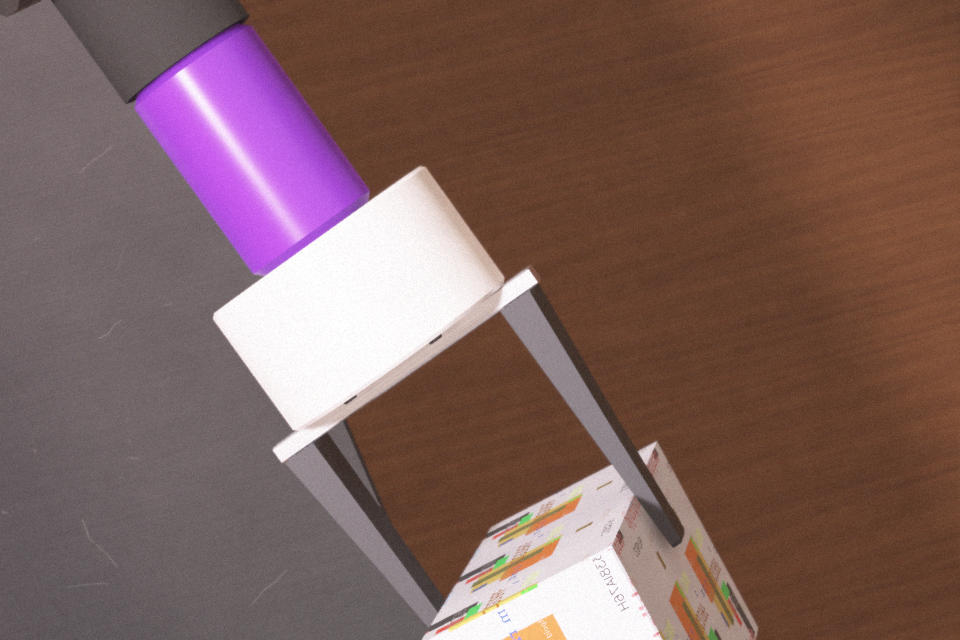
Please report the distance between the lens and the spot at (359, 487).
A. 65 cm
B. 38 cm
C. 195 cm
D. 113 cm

D

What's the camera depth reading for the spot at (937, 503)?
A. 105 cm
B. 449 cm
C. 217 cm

C

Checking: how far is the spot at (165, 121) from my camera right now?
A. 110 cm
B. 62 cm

A

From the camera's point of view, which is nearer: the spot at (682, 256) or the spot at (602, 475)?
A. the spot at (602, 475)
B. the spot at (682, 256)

A

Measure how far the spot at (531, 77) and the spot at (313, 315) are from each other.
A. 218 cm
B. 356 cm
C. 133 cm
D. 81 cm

C

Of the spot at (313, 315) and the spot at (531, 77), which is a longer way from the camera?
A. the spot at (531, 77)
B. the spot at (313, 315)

A

